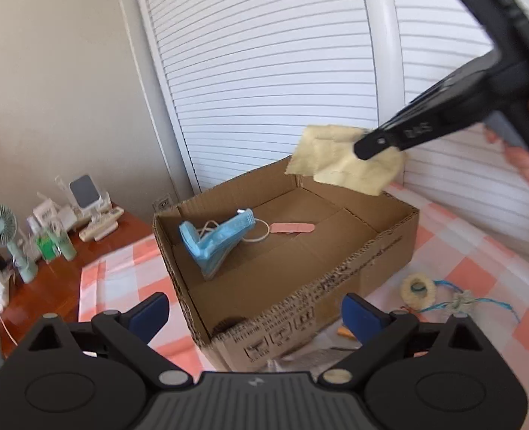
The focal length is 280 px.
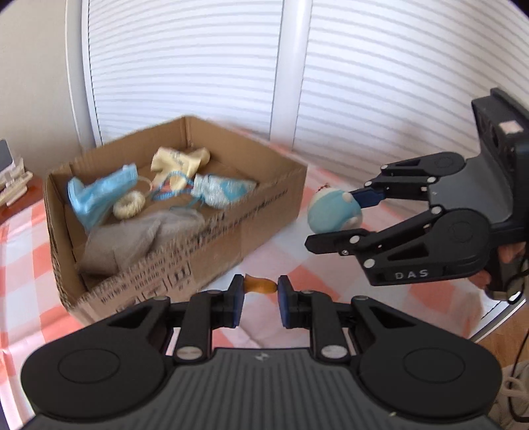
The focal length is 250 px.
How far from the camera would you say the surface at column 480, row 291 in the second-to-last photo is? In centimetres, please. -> 24.1 cm
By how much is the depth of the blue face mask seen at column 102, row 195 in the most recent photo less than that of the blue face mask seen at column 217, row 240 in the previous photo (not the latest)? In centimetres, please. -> 9.1 cm
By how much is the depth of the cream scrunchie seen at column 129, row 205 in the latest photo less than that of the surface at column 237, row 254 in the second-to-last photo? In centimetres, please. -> 10.5 cm
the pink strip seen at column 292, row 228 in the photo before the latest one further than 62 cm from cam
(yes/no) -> No
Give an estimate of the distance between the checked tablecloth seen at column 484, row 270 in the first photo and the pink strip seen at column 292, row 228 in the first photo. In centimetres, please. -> 26.7 cm
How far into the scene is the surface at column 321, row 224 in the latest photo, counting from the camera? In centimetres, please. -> 19.1 cm
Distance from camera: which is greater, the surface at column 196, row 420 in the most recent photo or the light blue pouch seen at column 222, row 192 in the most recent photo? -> The light blue pouch seen at column 222, row 192 in the most recent photo
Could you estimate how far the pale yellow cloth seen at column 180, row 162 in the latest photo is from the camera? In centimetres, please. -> 30.7 cm
